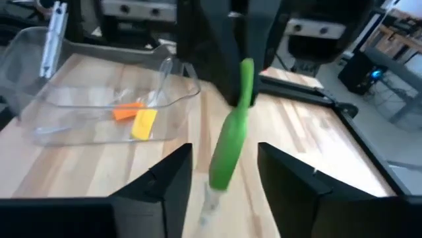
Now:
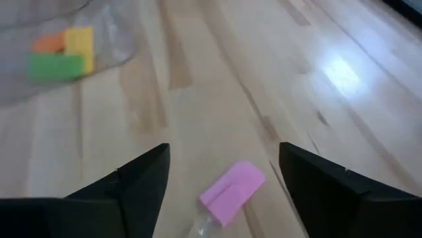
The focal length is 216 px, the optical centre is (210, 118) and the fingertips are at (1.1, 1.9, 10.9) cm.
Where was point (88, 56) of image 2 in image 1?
[147, 128]
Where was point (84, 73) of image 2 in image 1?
[141, 138]
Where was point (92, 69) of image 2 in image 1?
[147, 137]
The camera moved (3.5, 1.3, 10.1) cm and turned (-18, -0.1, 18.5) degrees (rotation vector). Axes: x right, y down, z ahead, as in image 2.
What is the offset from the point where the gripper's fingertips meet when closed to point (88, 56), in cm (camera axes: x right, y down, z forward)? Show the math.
Match in image 1: (147, 128)
Lens distortion: small
With the camera's turn undone = (147, 128) rotated by (18, 0.1, -18.5) degrees = (142, 80)
Disparity in x = 142 − 88 = 54 px
Pixels from centre = 142 − 210 = -68 px
Depth = (focal length × move right − pixels from centre × move ahead) / disparity = (216 × 3.5 − (-68) × 10.1) / 54 = (756 − (-686.8)) / 54 = 1442.8 / 54 = 26.7 cm
Right of the camera = (x − centre x) × depth / focal length = (88 − 210) × 26.7 / 216 = -15.1 cm
Down from the camera = (y − centre y) × depth / focal length = (56 − 118) × 26.7 / 216 = -7.7 cm
Offset = (right, down, depth) − fingertips = (-15.1, -7.7, 26.7) − (1.1, 1.9, 10.9) = (-16.2, -9.6, 15.8) cm
Is that point where the fingertips would close? no
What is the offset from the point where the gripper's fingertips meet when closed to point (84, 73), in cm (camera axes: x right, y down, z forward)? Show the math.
Match in image 1: (141, 138)
Lens distortion: small
With the camera's turn undone = (141, 138) rotated by (18, 0.1, -18.5) degrees = (140, 92)
Disparity in x = 140 − 84 = 56 px
Pixels from centre = 140 − 210 = -70 px
Depth = (focal length × move right − pixels from centre × move ahead) / disparity = (216 × 3.5 − (-70) × 10.1) / 56 = (756 − (-707)) / 56 = 1463 / 56 = 26.1 cm
Right of the camera = (x − centre x) × depth / focal length = (84 − 210) × 26.1 / 216 = -15.2 cm
Down from the camera = (y − centre y) × depth / focal length = (73 − 118) × 26.1 / 216 = -5.4 cm
Offset = (right, down, depth) − fingertips = (-15.2, -5.4, 26.1) − (1.1, 1.9, 10.9) = (-16.3, -7.3, 15.2) cm
Is that point where the fingertips would close? no
